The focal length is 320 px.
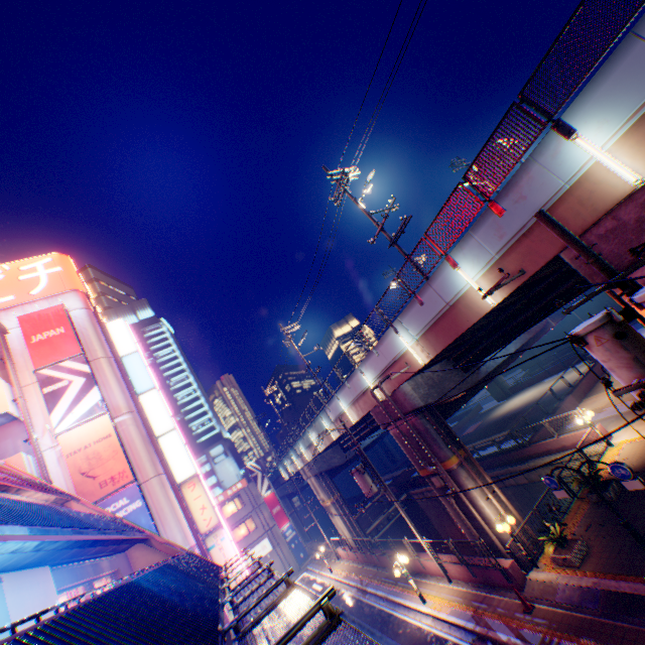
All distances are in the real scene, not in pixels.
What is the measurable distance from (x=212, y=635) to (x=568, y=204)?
39.5 feet

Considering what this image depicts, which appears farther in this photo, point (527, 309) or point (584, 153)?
point (527, 309)

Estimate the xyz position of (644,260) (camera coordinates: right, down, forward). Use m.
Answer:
(5.62, -1.08, 5.63)

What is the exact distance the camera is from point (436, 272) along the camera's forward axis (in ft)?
42.9

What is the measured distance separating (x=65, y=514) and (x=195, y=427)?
223ft

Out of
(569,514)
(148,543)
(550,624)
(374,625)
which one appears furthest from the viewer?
(374,625)

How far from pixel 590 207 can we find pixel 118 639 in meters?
12.1

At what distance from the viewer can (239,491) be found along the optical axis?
138 feet

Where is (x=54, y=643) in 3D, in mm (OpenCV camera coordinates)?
(-2074, 2488, 2500)

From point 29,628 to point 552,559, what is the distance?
1680 centimetres

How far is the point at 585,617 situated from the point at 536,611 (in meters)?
1.86

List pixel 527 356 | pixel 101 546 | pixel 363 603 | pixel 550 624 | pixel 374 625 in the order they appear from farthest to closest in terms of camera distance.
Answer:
pixel 527 356 > pixel 363 603 > pixel 374 625 > pixel 550 624 > pixel 101 546

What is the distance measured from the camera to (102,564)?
1095 cm

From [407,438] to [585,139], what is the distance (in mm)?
14734

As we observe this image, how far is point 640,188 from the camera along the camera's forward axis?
7078mm

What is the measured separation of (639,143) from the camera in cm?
741

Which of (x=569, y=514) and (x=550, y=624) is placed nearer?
(x=550, y=624)

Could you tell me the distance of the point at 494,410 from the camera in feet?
150

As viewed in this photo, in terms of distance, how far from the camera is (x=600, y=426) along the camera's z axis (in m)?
18.8

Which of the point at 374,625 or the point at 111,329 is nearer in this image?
the point at 374,625

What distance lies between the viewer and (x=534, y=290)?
43.8 feet

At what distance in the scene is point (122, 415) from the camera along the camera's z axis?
20.7m

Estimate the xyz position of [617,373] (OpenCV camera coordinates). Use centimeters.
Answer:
(541, 93, 591)
